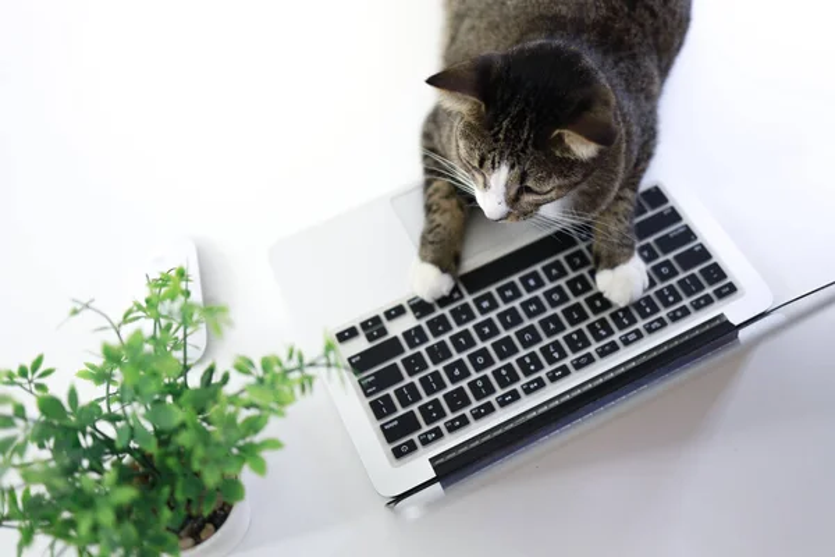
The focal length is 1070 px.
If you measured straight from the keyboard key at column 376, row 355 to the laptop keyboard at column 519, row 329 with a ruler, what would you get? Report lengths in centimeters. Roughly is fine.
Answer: Around 11 cm.
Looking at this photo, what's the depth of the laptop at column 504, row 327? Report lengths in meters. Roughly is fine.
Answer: Around 0.79 m.
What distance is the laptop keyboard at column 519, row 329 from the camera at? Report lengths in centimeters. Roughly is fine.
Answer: Around 79 cm.
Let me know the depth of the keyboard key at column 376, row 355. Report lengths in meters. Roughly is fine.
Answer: Around 0.78 m.
